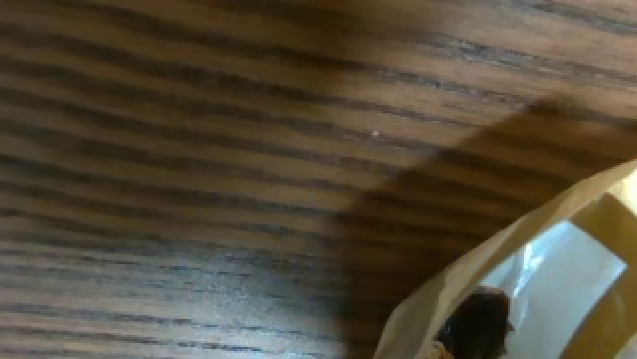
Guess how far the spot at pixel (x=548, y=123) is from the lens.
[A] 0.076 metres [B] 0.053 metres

[A]

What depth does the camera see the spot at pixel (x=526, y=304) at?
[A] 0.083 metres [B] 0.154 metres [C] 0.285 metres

[A]

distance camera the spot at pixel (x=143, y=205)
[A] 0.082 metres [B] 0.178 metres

[A]

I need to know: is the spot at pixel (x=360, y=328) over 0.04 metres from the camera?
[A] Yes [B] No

[A]

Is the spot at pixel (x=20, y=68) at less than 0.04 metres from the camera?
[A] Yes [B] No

[B]

